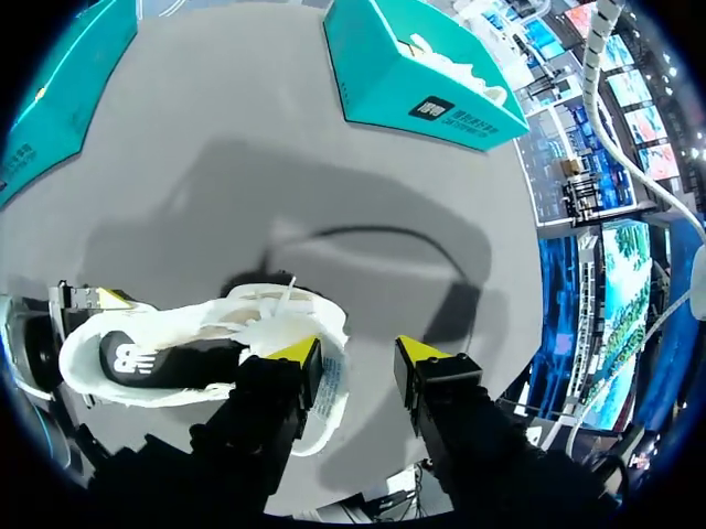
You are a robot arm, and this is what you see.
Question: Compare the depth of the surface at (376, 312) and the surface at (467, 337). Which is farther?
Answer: surface at (467, 337)

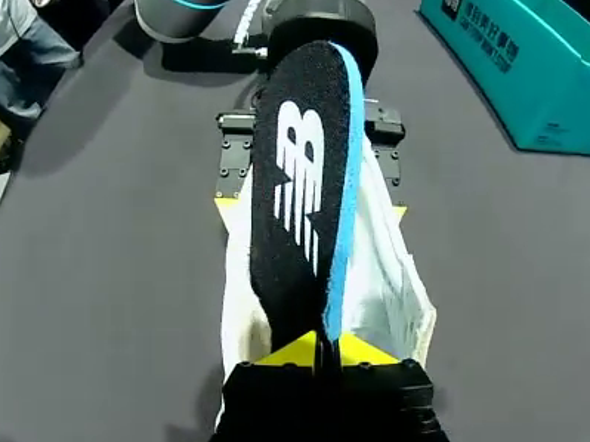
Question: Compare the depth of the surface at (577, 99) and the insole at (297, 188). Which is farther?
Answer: surface at (577, 99)

